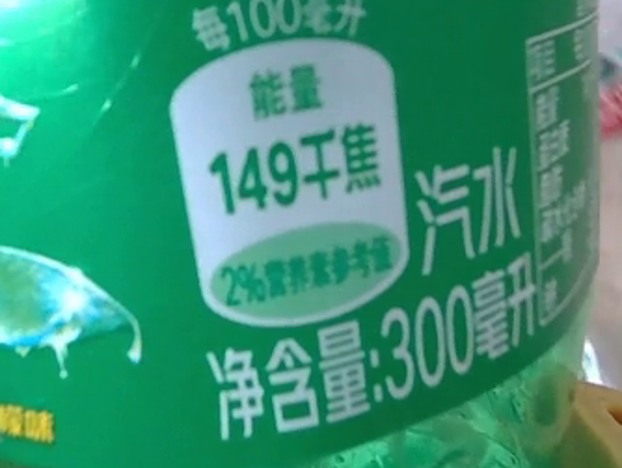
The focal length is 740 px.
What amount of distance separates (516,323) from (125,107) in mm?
36

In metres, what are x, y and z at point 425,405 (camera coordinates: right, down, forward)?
(0.009, 0.013, 0.058)

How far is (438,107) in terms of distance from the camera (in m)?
0.052

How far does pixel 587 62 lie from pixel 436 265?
2.4cm

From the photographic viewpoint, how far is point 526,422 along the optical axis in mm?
65

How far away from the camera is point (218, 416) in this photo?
5.3 cm

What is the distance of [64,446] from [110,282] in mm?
14

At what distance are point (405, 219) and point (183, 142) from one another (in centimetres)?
1.7

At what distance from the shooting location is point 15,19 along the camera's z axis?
0.147 ft

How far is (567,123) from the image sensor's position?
2.39 inches

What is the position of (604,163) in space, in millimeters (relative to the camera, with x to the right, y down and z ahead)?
(175, -42, 434)

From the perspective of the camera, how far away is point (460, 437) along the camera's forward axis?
6.1 centimetres

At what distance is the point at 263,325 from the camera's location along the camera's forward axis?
0.052 m

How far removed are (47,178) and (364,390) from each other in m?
0.027

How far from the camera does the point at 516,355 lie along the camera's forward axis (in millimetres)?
62

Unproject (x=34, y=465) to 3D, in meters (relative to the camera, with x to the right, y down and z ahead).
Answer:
(-0.021, 0.017, 0.056)

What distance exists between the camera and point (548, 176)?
6.0 cm
